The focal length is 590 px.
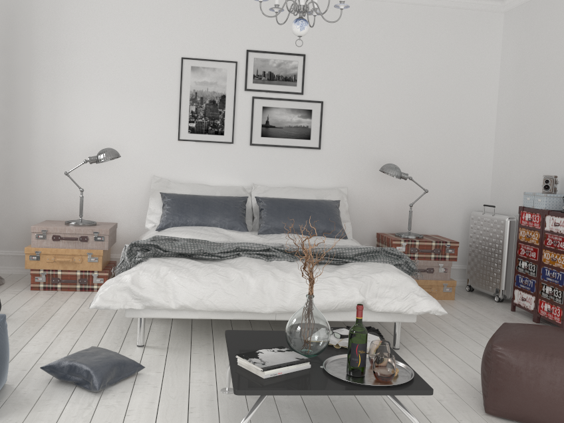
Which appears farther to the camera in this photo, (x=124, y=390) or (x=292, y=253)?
(x=292, y=253)

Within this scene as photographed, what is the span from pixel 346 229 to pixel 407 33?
2.14m

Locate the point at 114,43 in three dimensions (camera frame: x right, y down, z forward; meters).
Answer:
(-1.61, -1.61, 5.62)

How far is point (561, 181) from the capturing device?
5.09 m

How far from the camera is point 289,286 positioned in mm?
3706

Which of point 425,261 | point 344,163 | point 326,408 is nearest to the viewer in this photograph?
point 326,408

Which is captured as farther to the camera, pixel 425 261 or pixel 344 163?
pixel 344 163

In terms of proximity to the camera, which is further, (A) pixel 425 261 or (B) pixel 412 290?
(A) pixel 425 261

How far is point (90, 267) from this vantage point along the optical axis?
509 cm

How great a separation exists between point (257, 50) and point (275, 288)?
298 cm

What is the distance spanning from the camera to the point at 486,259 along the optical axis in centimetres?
574

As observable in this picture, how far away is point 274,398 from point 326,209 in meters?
2.66

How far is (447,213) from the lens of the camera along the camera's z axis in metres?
6.25

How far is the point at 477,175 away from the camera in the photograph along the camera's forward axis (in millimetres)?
6258

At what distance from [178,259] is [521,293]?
3.03m

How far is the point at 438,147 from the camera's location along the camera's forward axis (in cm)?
617

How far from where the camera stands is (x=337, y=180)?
6051 mm

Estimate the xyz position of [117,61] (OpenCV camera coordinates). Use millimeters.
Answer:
(-1587, -1446, 5644)

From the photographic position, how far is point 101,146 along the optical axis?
18.7 ft

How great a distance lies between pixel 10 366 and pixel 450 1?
521 cm

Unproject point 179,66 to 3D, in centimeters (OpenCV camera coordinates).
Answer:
(-100, -142, 573)

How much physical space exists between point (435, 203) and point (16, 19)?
4.52m

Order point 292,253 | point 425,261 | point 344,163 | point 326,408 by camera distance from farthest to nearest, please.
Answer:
point 344,163 → point 425,261 → point 292,253 → point 326,408
